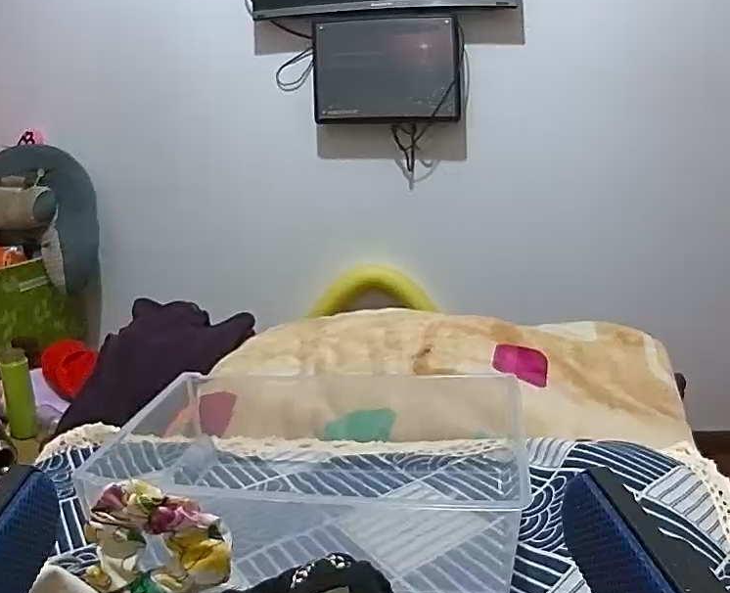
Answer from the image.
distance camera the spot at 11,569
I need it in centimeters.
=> about 8.4 cm
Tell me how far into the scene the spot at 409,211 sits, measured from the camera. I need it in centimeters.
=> about 167.6 cm
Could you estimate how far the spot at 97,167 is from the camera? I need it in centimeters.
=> about 180.2 cm
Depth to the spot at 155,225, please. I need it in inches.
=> about 71.5 in
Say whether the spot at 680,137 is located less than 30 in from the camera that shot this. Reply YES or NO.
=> NO
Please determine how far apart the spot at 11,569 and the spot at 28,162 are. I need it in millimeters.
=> about 1999 mm
